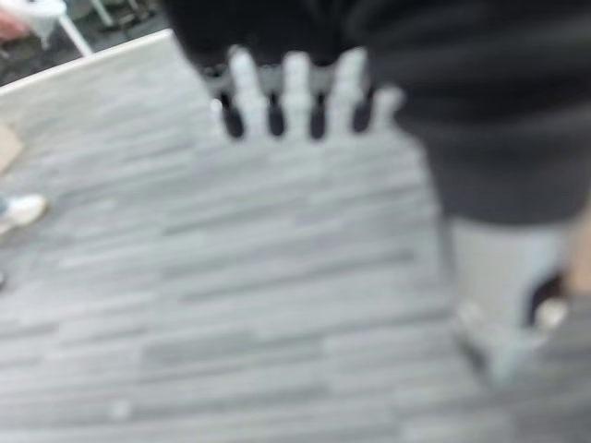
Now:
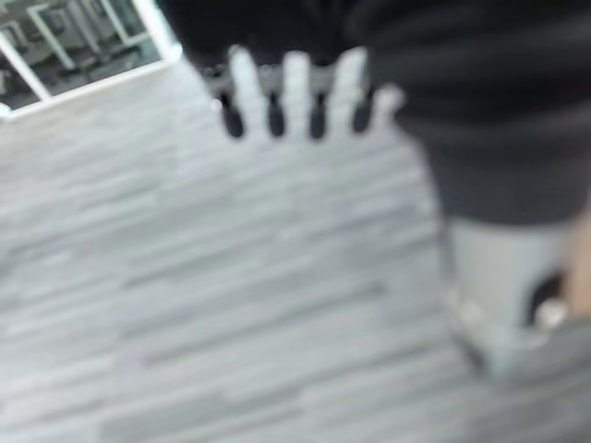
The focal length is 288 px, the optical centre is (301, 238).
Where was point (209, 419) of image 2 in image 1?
[237, 351]
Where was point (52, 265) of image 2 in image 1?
[98, 211]
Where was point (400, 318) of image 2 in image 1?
[420, 282]
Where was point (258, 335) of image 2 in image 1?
[284, 286]
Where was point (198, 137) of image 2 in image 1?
hidden
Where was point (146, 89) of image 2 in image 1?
hidden
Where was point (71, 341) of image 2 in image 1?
[117, 278]
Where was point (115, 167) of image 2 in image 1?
[155, 124]
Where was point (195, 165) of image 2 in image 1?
hidden
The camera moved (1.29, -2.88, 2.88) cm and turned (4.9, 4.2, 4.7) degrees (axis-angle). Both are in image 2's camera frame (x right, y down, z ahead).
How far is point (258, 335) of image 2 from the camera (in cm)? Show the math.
Same point in image 1: (284, 286)
Lens distortion: small
With the camera's turn undone = (284, 286) rotated by (-4.9, -4.2, -4.7) degrees = (267, 314)
Parallax in y = 314 - 335 = -21 px
Pixels from centre = 314 - 238 = 76 px
Depth = (focal length * move down - pixels from centre * move ahead) / parallax = (288 * (-2.88) - 76 * 2.88) / (-21) = (-829.44 - 218.88) / (-21) = -1048.32 / (-21) = 49.9 cm
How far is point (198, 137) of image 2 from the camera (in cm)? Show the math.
Same point in image 1: hidden, so can't triangulate
Depth ~ 104.5 cm
